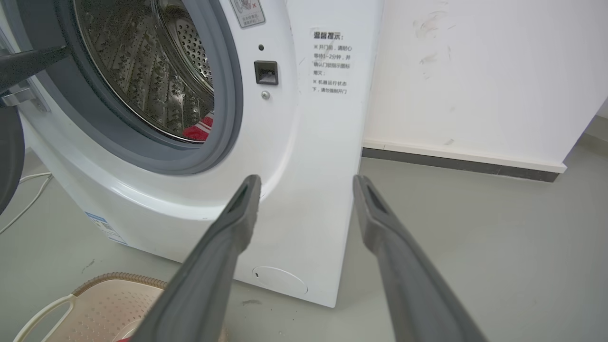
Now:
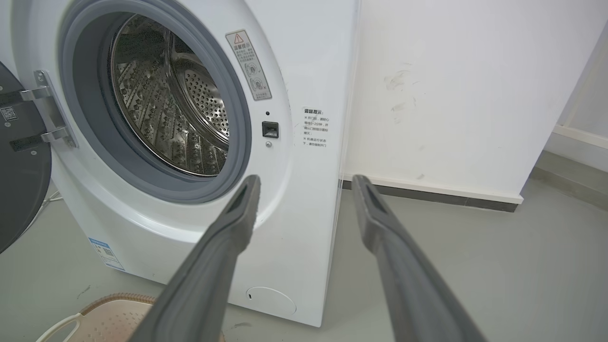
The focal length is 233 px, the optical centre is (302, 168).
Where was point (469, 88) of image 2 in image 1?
[517, 32]
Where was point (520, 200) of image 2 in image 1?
[563, 169]
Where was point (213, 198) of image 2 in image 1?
[205, 168]
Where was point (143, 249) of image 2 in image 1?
[140, 224]
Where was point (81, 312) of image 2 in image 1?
[74, 293]
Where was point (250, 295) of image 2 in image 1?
[256, 274]
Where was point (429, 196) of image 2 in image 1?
[457, 164]
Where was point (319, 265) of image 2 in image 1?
[334, 247]
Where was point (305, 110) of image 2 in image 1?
[314, 34]
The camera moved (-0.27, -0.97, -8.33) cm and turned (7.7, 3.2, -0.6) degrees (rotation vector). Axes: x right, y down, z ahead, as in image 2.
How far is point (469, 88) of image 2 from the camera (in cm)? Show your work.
Same point in image 1: (517, 32)
Lens distortion: too large to triangulate
Depth by eye ≈ 72.1 cm
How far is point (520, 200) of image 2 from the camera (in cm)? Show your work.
Same point in image 1: (563, 169)
Lens distortion: too large to triangulate
Depth by eye ≈ 83.9 cm
